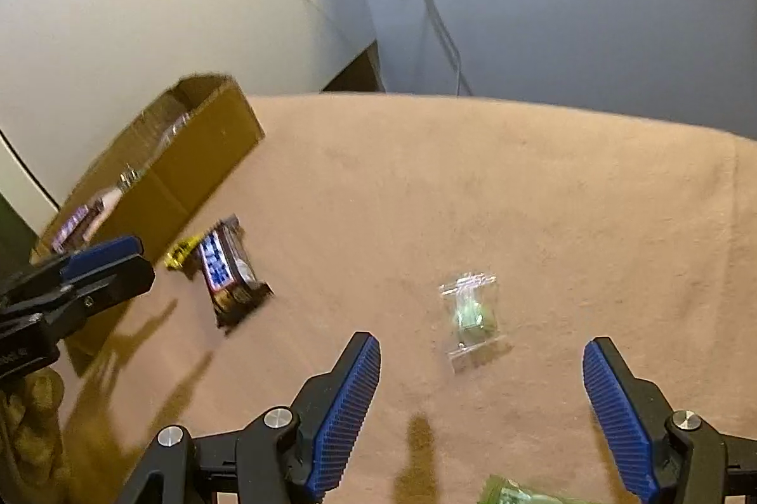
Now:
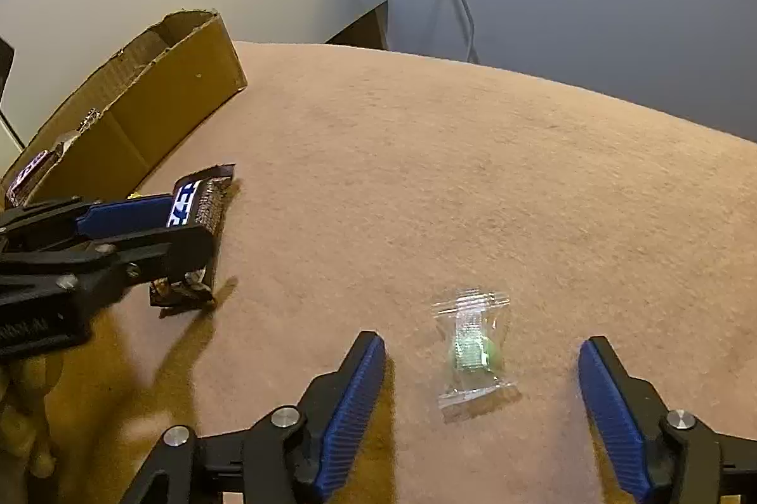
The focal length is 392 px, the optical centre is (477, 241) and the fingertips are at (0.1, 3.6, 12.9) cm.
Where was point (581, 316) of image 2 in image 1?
[553, 284]
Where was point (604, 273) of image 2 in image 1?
[570, 250]
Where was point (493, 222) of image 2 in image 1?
[481, 223]
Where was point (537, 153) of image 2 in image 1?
[512, 165]
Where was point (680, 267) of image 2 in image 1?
[633, 238]
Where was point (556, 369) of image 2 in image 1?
[537, 325]
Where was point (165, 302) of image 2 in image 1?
[228, 316]
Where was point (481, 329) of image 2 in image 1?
[475, 299]
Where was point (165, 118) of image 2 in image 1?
[198, 170]
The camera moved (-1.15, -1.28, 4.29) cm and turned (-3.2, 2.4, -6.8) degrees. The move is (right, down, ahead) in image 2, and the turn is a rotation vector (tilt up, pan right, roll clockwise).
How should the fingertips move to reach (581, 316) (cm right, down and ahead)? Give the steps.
In image 1: (553, 284)
Lens distortion: small
Corrected for the turn = (553, 284) rotated by (3.2, -2.4, 6.8) degrees = (532, 269)
Disparity in x = 532 - 581 = -49 px
Pixels from centre = 532 - 477 = 55 px
Depth = (focal length * move right - pixels from centre * move ahead) / disparity = (392 * (-1.15) - 55 * 4.29) / (-49) = (-450.8 - 235.95) / (-49) = -686.75 / (-49) = 14.0 cm
Right of the camera = (x - centre x) * depth / focal length = (581 - 477) * 14.0 / 392 = 3.7 cm
Down from the camera = (y - centre y) * depth / focal length = (316 - 241) * 14.0 / 392 = 2.7 cm
From the fingertips = (right, down, depth) - fingertips = (3.7, 2.7, 14.0) - (0.1, 3.6, 12.9) = (3.6, -0.9, 1.1) cm
Between the fingers? maybe
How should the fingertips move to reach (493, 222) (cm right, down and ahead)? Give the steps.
In image 1: (481, 223)
Lens distortion: small
Corrected for the turn = (481, 223) rotated by (3.2, -2.4, 6.8) degrees = (468, 201)
Disparity in x = 468 - 493 = -25 px
Pixels from centre = 468 - 477 = -9 px
Depth = (focal length * move right - pixels from centre * move ahead) / disparity = (392 * (-1.15) - (-9) * 4.29) / (-25) = (-450.8 - (-38.61)) / (-25) = -412.19 / (-25) = 16.5 cm
Right of the camera = (x - centre x) * depth / focal length = (493 - 477) * 16.5 / 392 = 0.7 cm
Down from the camera = (y - centre y) * depth / focal length = (222 - 241) * 16.5 / 392 = -0.8 cm
From the fingertips = (right, down, depth) - fingertips = (0.7, -0.8, 16.5) - (0.1, 3.6, 12.9) = (0.6, -4.4, 3.6) cm
Between the fingers? no
